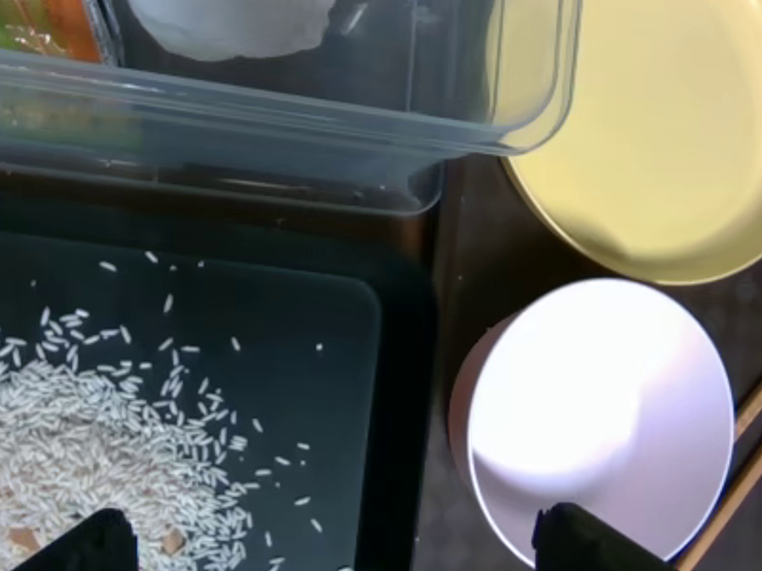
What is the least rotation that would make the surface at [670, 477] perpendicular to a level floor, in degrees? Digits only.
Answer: 22
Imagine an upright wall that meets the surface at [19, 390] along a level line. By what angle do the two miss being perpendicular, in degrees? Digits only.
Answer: 0
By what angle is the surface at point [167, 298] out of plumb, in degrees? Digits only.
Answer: 90
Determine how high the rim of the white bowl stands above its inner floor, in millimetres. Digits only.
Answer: 42
